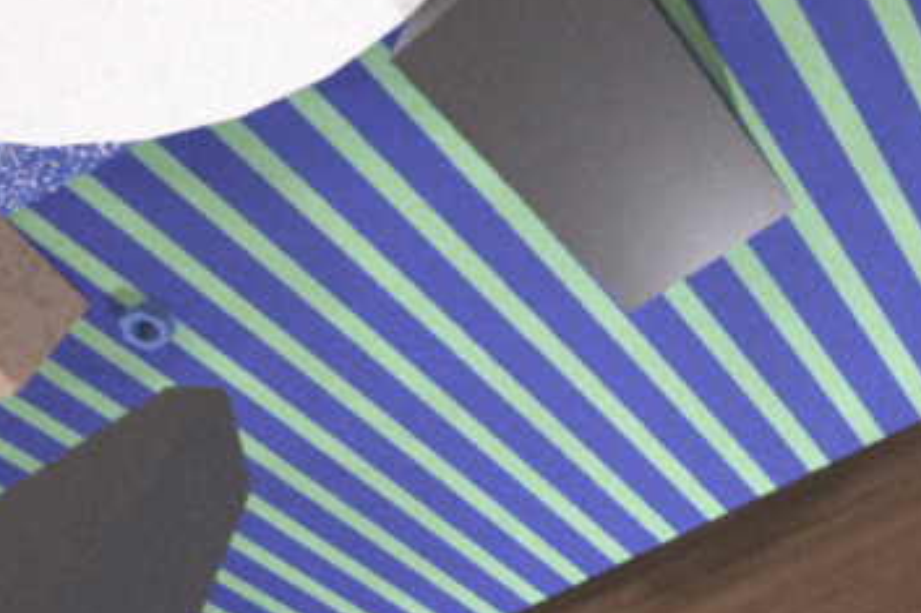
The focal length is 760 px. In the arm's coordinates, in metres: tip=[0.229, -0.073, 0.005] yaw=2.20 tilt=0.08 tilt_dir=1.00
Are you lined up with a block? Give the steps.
Block: at (590, 97)
Going straight down, the gripper lands at: (590, 159)
Error right in the image ≈ 0.000 m
Error up in the image ≈ 0.014 m
Image right, in the arm's axes = (cos(yaw), sin(yaw)) = (cos(2.20), sin(2.20)) = (-0.589, 0.808)
Image up, in the arm's axes = (-sin(yaw), cos(yaw)) = (-0.808, -0.589)
Move = error right × image right + error up × image up = 0.000 × (-0.589, 0.808) + 0.014 × (-0.808, -0.589) = (-0.011, -0.008) m
Goal = tip + move = (0.229, -0.073) + (-0.011, -0.008) = (0.218, -0.081) m
Distance to move = √((-0.011)² + (-0.008)²) = 0.014 m
Lined up (within 0.02 m)? 0.014 < 0.02, so yes
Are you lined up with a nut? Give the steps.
Nut: at (144, 332)
Going straight down, the gripper lands at: (590, 159)
Error right in the image ≈ -0.131 m
Error up in the image ≈ -0.079 m
Image right, in the arm's axes = (cos(yaw), sin(yaw)) = (cos(2.20), sin(2.20)) = (-0.589, 0.808)
Image up, in the arm's axes = (-sin(yaw), cos(yaw)) = (-0.808, -0.589)
Move = error right × image right + error up × image up = -0.131 × (-0.589, 0.808) + (-0.079) × (-0.808, -0.589) = (0.141, -0.059) m
Goal = tip + move = (0.229, -0.073) + (0.141, -0.059) = (0.370, -0.132) m
Distance to move = √(0.141² + (-0.059)²) = 0.153 m
Lined up (within 0.02 m)? 0.153 ≥ 0.02, so no
